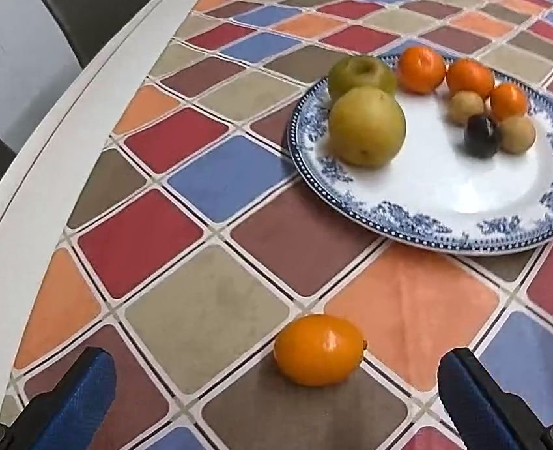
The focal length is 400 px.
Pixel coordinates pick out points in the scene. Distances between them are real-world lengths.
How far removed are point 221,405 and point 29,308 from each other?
146 mm

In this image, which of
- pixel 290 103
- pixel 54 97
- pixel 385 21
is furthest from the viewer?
pixel 54 97

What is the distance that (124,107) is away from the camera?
360mm

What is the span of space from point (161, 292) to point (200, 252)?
3.3 cm

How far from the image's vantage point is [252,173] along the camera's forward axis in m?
0.27

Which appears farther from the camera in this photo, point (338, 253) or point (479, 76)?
point (479, 76)

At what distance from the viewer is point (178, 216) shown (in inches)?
9.90

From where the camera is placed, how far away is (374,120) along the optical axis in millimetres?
221

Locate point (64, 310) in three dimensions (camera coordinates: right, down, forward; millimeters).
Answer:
(-129, 51, 214)

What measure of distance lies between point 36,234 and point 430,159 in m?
0.29

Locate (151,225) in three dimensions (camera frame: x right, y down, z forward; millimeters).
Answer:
(-80, 0, 249)

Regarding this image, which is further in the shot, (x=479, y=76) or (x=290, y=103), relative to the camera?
(x=290, y=103)

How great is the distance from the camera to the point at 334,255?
21.5cm

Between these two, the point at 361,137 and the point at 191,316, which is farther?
the point at 361,137

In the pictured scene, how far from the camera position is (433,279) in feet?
0.64

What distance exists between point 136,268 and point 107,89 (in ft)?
0.89

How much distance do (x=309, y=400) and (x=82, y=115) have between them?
1.168 feet

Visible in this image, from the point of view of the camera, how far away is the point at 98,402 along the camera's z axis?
0.10 m

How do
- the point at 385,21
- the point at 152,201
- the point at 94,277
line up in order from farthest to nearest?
the point at 385,21, the point at 152,201, the point at 94,277

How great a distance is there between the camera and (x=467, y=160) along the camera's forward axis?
24.4 centimetres

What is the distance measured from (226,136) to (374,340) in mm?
192

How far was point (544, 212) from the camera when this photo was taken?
19.8 centimetres

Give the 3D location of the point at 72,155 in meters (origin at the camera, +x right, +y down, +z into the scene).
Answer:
(-0.183, -0.063, 0.324)
